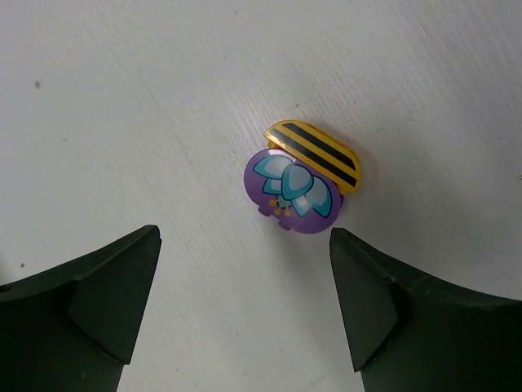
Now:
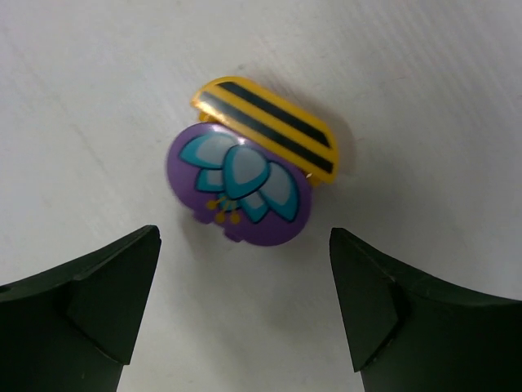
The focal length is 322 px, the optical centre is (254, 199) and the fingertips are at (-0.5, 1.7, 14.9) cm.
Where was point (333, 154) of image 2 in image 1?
[356, 173]
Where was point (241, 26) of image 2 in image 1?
[299, 78]
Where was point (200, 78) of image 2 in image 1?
[267, 110]
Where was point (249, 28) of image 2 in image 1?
[305, 79]
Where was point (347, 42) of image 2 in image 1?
[372, 92]
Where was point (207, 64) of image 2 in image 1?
[274, 101]
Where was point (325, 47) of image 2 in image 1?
[356, 95]
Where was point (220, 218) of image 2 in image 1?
[277, 212]
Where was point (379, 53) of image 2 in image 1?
[395, 102]
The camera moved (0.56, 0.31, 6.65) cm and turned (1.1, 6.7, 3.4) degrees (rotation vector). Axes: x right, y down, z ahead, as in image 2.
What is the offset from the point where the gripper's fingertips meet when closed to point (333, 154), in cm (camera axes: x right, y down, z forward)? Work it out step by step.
In image 1: (356, 173)
Lens distortion: small
With the camera's turn undone = (356, 173) rotated by (-1.1, -6.7, -3.4) degrees = (314, 175)
Shift in y = 175 - 154 = 21 px
Pixels from centre = 175 - 199 = -24 px
Depth = (focal length × move down - pixels from centre × move ahead) / shift = (322 × 0.31 - (-24) × 6.65) / 21 = (99.82 - (-159.6)) / 21 = 259.42 / 21 = 12.4 cm
Right of the camera = (x - centre x) × depth / focal length = (333 - 254) × 12.4 / 322 = 3.0 cm
Down from the camera = (y - centre y) × depth / focal length = (154 - 199) × 12.4 / 322 = -1.7 cm
From the fingertips = (right, down, depth) - fingertips = (3.0, -1.7, 12.4) - (-0.5, 1.7, 14.9) = (3.5, -3.4, -2.5) cm
If I closed now, would that point be between the fingertips? no
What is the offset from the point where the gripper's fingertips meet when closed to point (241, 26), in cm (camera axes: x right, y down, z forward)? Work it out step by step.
In image 1: (299, 78)
Lens distortion: small
With the camera's turn undone = (299, 78) rotated by (-1.1, -6.7, -3.4) degrees = (254, 85)
Shift in y = 85 - 26 = 59 px
Pixels from centre = 85 - 199 = -114 px
Depth = (focal length × move down - pixels from centre × move ahead) / shift = (322 × 0.31 - (-114) × 6.65) / 59 = (99.82 - (-758.1)) / 59 = 857.92 / 59 = 14.5 cm
Right of the camera = (x - centre x) × depth / focal length = (241 - 254) × 14.5 / 322 = -0.6 cm
Down from the camera = (y - centre y) × depth / focal length = (26 - 199) × 14.5 / 322 = -7.8 cm
From the fingertips = (right, down, depth) - fingertips = (-0.6, -7.8, 14.5) - (-0.5, 1.7, 14.9) = (-0.1, -9.5, -0.4) cm
If I closed now, would that point be between the fingertips? no
